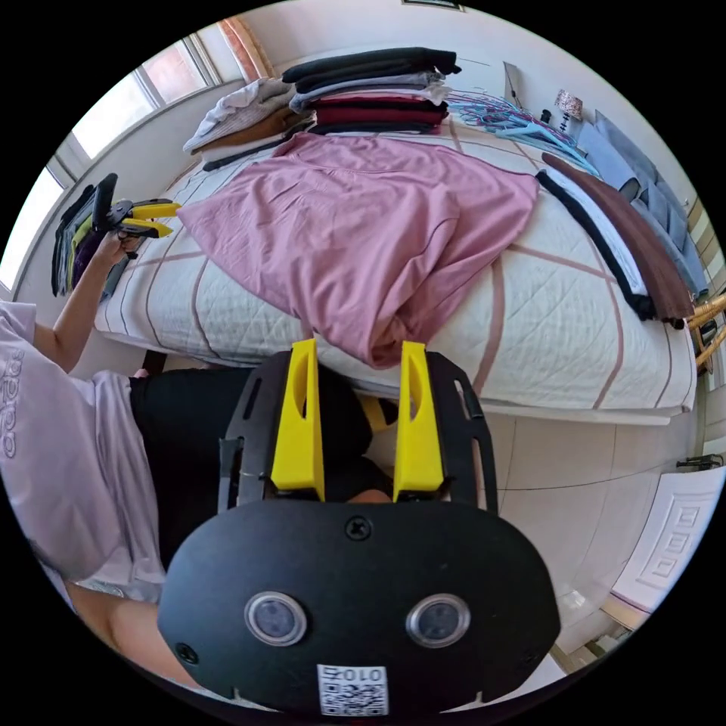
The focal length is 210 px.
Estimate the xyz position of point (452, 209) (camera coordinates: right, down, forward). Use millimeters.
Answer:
(83, -151, 155)

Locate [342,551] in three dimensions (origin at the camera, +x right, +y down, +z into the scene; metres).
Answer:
(-0.005, 0.043, 0.040)

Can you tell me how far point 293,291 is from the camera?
17.0cm

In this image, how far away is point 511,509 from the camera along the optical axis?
1.578ft

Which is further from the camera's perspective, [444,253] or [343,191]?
[343,191]

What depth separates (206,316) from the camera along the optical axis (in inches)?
7.99

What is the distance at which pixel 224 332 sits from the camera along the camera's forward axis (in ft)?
0.686

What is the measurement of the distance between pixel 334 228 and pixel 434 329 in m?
0.131

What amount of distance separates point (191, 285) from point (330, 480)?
27.7 centimetres

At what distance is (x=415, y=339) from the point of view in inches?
6.47

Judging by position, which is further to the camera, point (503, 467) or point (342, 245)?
point (503, 467)

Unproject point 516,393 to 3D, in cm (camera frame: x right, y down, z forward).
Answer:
(14.5, 2.1, 17.2)

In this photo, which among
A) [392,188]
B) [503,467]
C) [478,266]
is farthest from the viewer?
[503,467]

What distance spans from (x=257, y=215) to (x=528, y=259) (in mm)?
295

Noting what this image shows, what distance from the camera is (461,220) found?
0.529 ft

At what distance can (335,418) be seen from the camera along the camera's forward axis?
7.43 inches

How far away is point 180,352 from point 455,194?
442mm

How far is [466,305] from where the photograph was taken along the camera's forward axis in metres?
0.152

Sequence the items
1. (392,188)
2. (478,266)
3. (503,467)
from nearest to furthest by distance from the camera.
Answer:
1. (478,266)
2. (392,188)
3. (503,467)

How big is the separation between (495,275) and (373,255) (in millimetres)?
105

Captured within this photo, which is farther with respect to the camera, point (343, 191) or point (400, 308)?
point (343, 191)

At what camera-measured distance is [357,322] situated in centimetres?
15.1

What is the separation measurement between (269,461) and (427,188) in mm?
268
